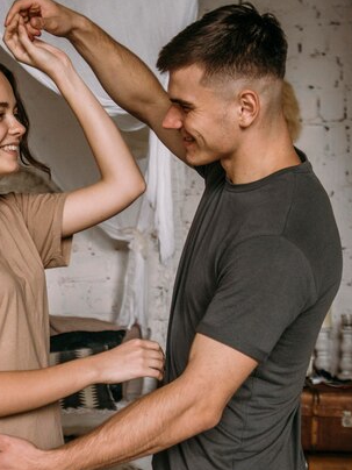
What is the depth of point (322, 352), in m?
4.30
